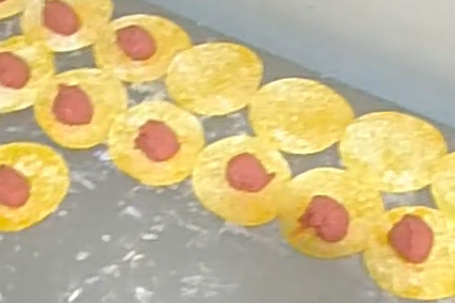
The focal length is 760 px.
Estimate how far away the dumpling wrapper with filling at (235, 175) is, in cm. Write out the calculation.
Opposite edges: (190, 181), (289, 181)
Real size ≈ 8.4 cm
Size in pixels = 289 - 190 = 99 px
Depth = focal length × real size / size in pixels = 760 × 8.4 / 99 = 64.5 cm
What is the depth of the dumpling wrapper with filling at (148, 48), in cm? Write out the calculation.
Opposite edges: (92, 47), (190, 46)
Real size ≈ 9.3 cm
Size in pixels = √((190 - 92)² + (47 - 46)²) = 98 px
Depth = focal length × real size / size in pixels = 760 × 9.3 / 98 = 72.1 cm
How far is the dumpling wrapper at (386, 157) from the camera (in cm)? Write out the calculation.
Opposite edges: (337, 151), (447, 151)
Real size ≈ 9.6 cm
Size in pixels = 447 - 337 = 110 px
Depth = focal length × real size / size in pixels = 760 × 9.6 / 110 = 66.3 cm
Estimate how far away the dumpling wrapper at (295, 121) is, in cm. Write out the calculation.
Opposite edges: (248, 116), (354, 116)
Real size ≈ 9.6 cm
Size in pixels = 354 - 248 = 106 px
Depth = focal length × real size / size in pixels = 760 × 9.6 / 106 = 68.8 cm
